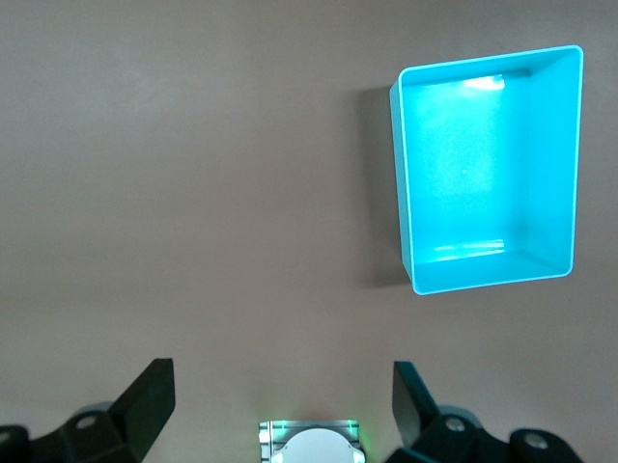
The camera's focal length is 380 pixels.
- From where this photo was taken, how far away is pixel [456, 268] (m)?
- 0.622m
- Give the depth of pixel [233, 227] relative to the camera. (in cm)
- 63.5cm
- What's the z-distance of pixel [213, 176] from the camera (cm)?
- 61.3cm
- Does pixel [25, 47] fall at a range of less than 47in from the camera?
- yes
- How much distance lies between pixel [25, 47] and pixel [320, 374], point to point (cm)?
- 72.6cm
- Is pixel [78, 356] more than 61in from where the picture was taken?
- no
